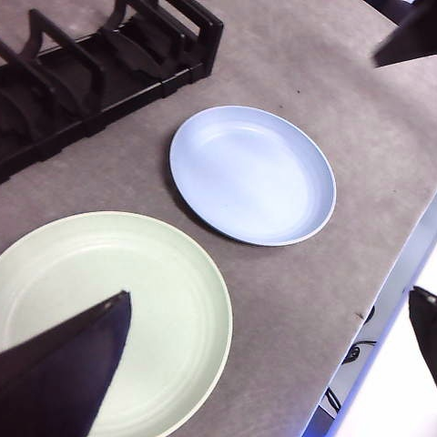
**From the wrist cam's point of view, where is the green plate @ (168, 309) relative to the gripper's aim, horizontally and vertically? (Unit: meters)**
0.092 meters left and 0.136 meters down, roughly.

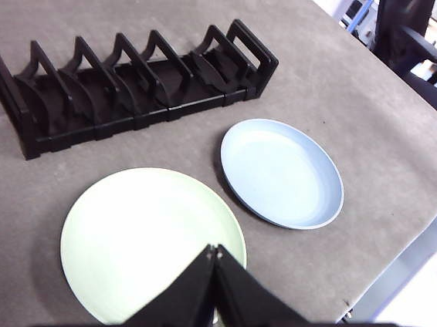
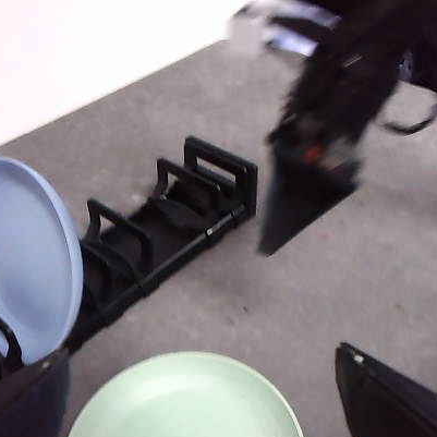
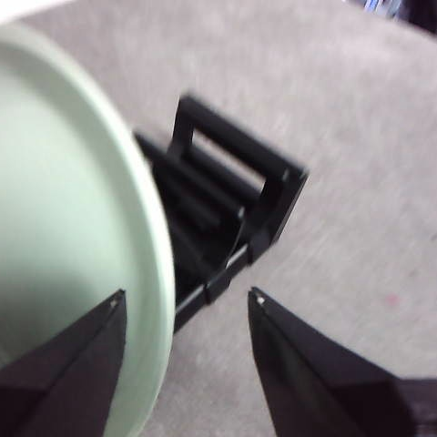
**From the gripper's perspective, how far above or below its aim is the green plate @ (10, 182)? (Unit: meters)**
That's 0.017 meters up, gripper frame.

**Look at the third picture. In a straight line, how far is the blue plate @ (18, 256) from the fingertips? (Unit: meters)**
0.410 meters, roughly.

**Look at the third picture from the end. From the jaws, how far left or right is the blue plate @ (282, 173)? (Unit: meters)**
About 0.106 meters right, I think.

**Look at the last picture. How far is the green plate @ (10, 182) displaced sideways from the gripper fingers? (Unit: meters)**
It comes to 0.088 meters left.

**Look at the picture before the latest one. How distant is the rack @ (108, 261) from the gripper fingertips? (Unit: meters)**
Around 0.385 meters, I'd say.

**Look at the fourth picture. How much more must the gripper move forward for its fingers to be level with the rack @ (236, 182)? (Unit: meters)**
Estimated 0.195 meters.

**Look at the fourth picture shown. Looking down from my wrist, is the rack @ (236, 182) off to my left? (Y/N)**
N

